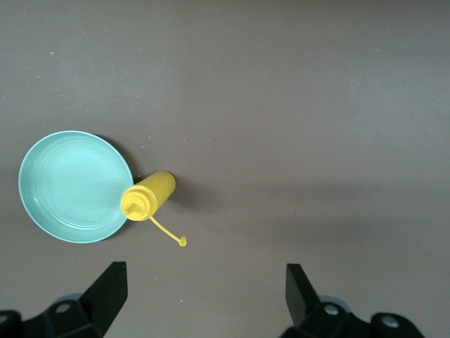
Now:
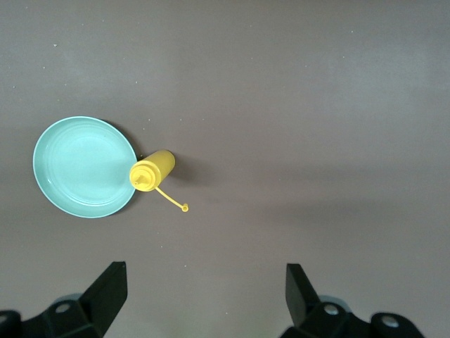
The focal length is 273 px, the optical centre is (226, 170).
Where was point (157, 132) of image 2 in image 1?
[158, 151]
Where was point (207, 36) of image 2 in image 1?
[218, 50]
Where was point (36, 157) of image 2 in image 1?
[23, 173]
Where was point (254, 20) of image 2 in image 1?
[270, 34]
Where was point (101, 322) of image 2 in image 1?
on the gripper
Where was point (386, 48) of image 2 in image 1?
[415, 70]
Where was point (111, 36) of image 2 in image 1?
[113, 46]
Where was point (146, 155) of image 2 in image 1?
[144, 176]
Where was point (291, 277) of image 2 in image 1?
on the gripper
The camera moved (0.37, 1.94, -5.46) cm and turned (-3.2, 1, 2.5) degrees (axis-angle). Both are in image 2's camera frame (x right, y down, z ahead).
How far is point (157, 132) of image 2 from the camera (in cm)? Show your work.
In image 1: (158, 151)
Lens distortion: small
With the camera's turn undone = (158, 151) rotated by (3.2, -1, -2.5) degrees = (151, 139)
Shift in y = 139 - 132 = 7 px, too small to triangulate
Depth ≈ 52.8 cm
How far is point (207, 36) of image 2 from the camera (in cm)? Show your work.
In image 1: (218, 50)
Lens distortion: small
With the camera's turn undone = (218, 50) rotated by (3.2, -1, -2.5) degrees = (207, 32)
Shift in y = 32 - 36 = -4 px, too small to triangulate
Depth ≈ 49.4 cm
